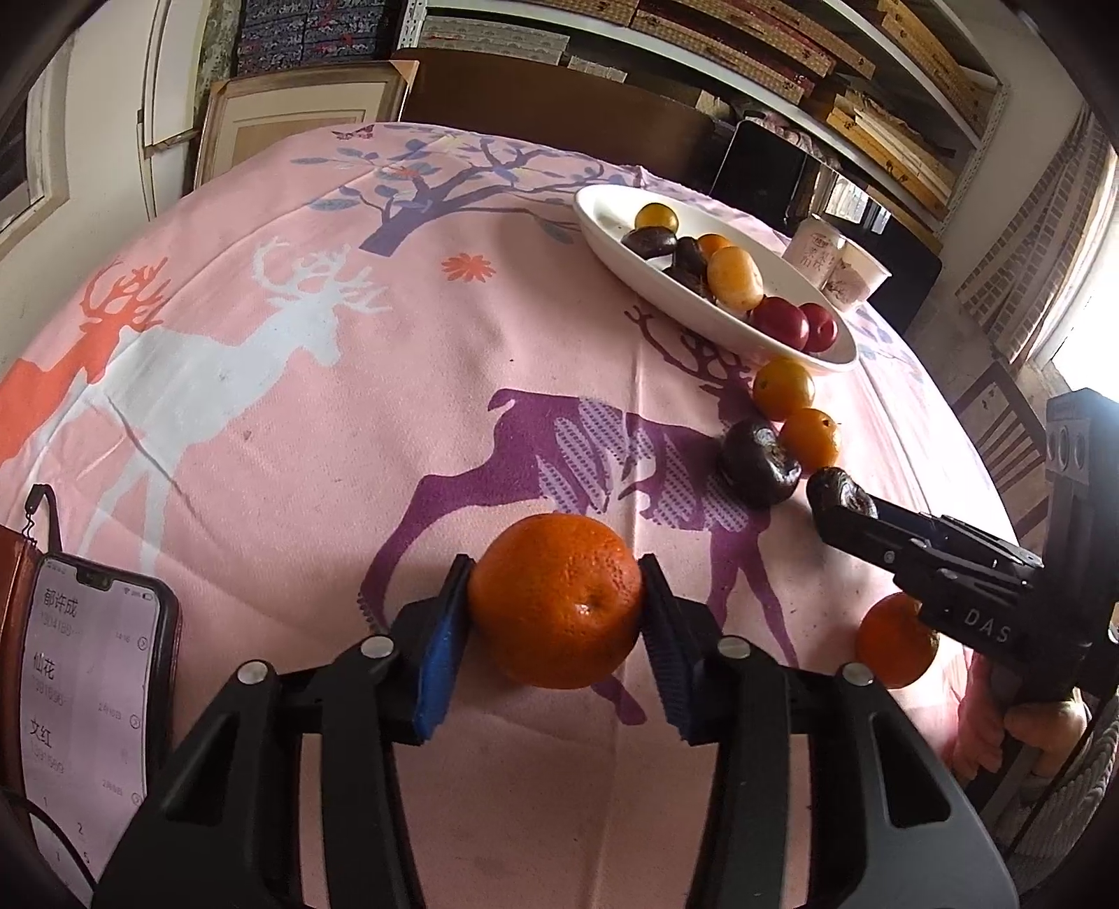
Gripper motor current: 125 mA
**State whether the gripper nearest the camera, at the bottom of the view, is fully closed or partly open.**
Partly open, gripping an orange fruit

**Please work out how wide the big orange at column 557, row 600 is. Reply in plain English.**
Approximately 1.7 in.

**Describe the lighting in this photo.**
Daylight, very bright at the right

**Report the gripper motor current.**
The gripper motor current is 125 mA.

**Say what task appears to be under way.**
Picking up and moving fruit

